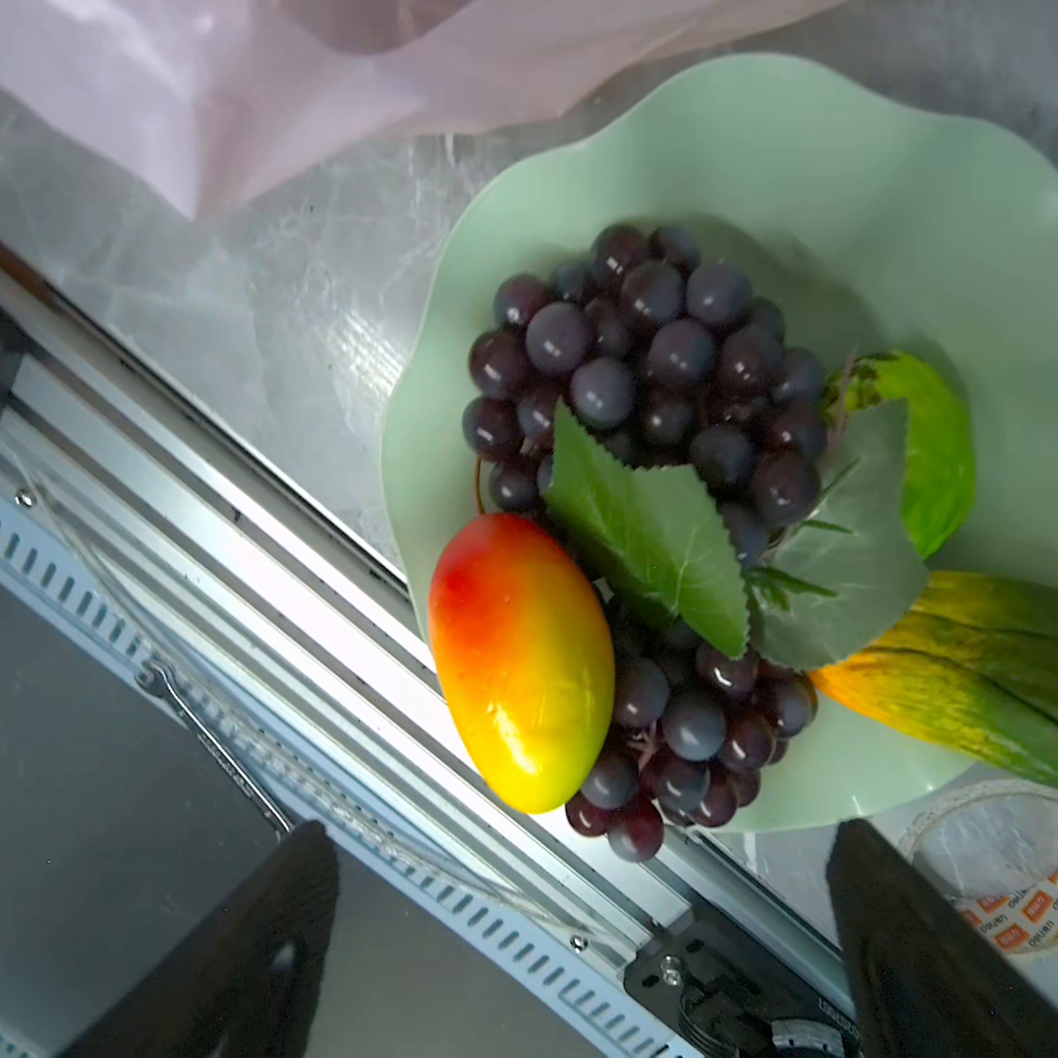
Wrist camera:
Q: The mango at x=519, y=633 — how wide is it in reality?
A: 4.5 cm
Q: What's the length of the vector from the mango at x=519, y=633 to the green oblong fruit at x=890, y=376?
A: 12.4 cm
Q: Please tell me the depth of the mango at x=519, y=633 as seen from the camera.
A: 14.8 cm
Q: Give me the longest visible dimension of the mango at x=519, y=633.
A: 7.7 cm
